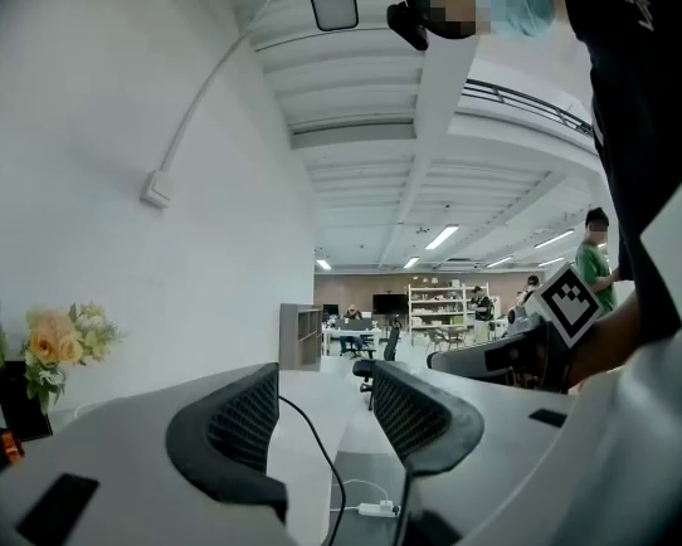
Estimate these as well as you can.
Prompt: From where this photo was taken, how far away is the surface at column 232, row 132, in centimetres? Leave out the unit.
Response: 72

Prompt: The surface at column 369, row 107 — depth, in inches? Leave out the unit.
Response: 51

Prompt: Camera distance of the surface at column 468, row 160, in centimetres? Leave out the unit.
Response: 182

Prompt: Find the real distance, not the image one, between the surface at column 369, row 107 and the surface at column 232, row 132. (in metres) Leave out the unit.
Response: 1.21

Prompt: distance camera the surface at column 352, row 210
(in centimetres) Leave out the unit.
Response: 304

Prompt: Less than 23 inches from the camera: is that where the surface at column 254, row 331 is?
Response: no

